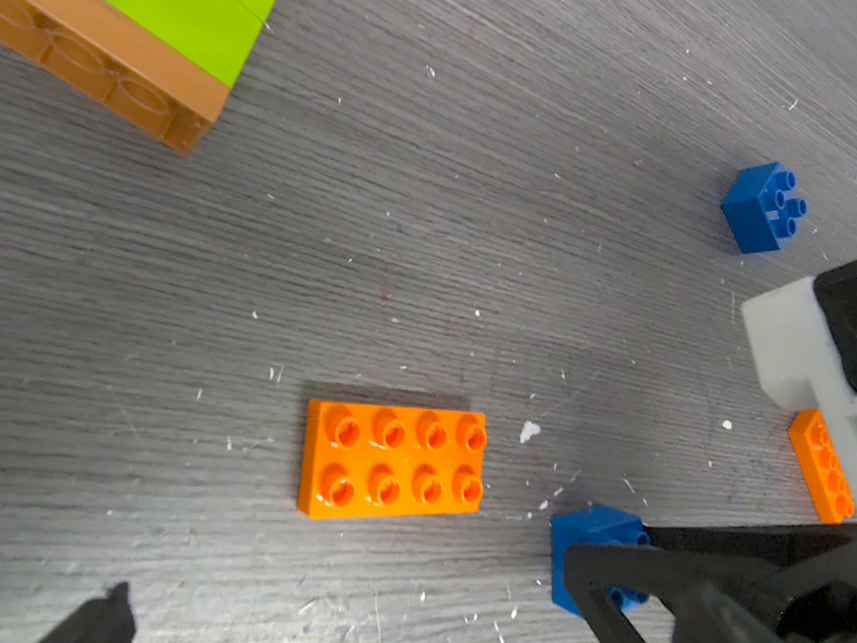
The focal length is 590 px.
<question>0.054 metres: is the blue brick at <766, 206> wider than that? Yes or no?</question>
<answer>No</answer>
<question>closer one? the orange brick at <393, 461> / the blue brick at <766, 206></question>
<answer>The orange brick</answer>
